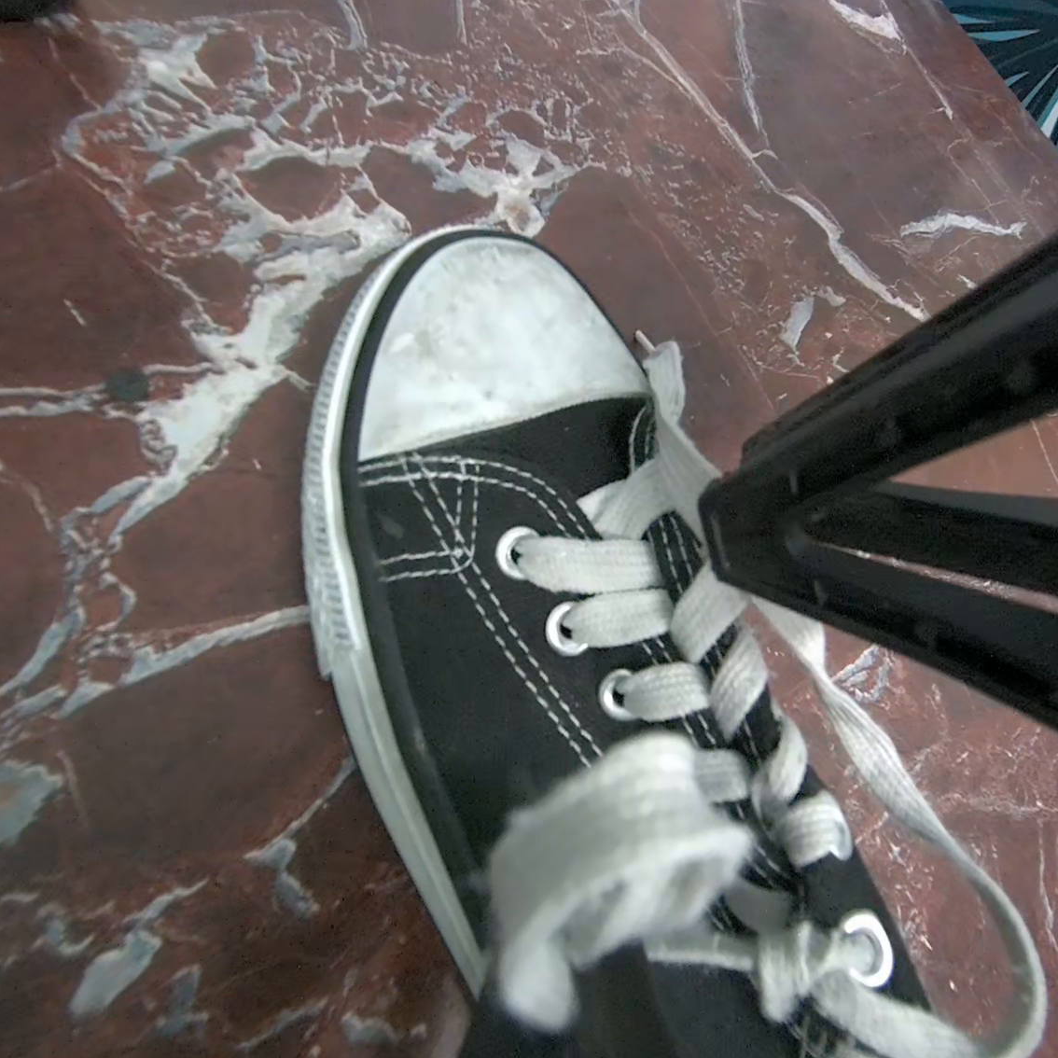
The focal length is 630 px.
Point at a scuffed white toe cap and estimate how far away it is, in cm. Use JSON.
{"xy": [500, 344], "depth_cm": 13.2}
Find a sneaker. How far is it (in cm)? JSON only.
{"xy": [481, 605], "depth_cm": 12.0}
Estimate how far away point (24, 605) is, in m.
0.117
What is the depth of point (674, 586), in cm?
12.3
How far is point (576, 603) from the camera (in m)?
0.123
